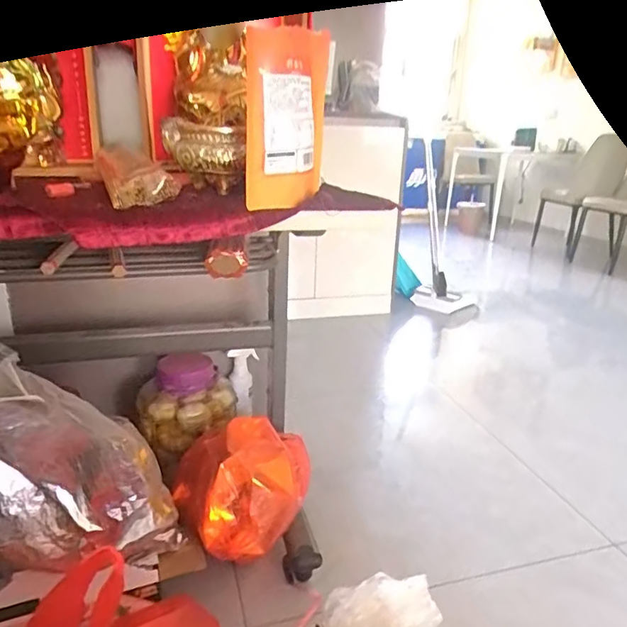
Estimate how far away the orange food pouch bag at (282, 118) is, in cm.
66.5
